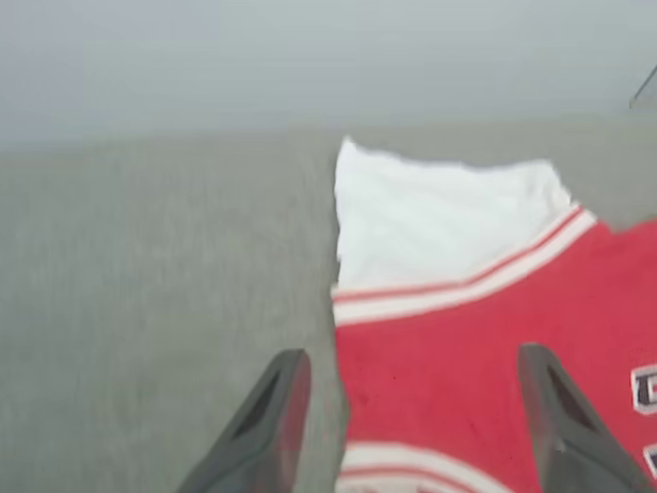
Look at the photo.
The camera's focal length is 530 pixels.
**Question:** Measure the straight-line distance from the point at (291, 319) to the point at (127, 492). [cm] A rough figure will do.
**Answer:** Somewhere around 10 cm.

**Question:** Identify whichever of the point at (562, 443) and the point at (458, 331) lies farther from the camera.
**Answer:** Farther: the point at (458, 331)

**Question:** Is the point at (557, 416) less than 4 cm from the camera? (Y/N)
**Answer:** N.

**Question:** Camera distance of the point at (127, 492)? [cm] A rough figure will do.
**Answer:** Somewhere near 22 cm.

**Question:** Determine whether the point at (403, 223) is positioned farther from the camera than the point at (281, 328). (Y/N)
**Answer:** Y.

**Question:** Guess how far the point at (291, 319) is from the lens. [cm] A rough figure will do.
**Answer:** Approximately 26 cm.

